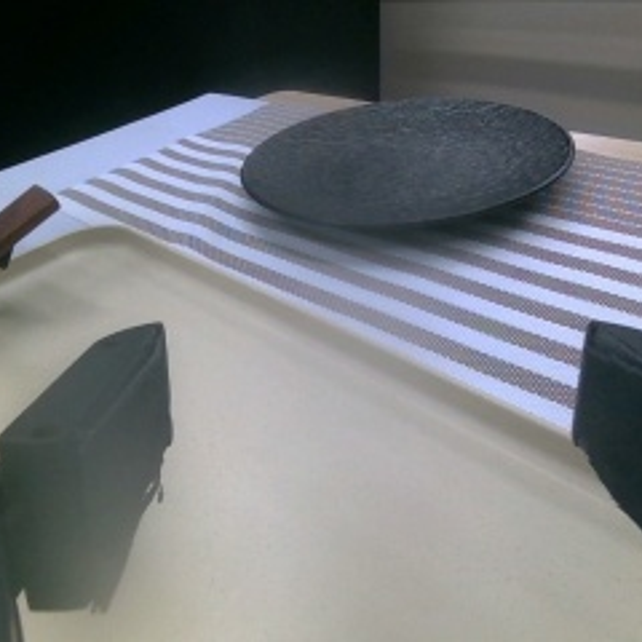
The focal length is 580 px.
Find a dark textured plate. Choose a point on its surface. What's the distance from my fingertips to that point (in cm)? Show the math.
Where the fingertips would meet: at (366, 354), depth: about 11.2 cm
Dark textured plate: at (418, 161), depth: about 39.0 cm
Forward = object depth - fingertip depth = 39.0 - 11.2 = 27.8 cm
Right of the fingertips: about 5.7 cm
Down from the fingertips: about -11.3 cm
Distance = sqrt(forward^2 + right^2 + down^2) = sqrt(27.8^2 + 5.7^2 + (-11.3)^2) = 30.5 cm
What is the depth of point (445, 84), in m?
1.582
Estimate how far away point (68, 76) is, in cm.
77.8
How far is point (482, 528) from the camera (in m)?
0.172
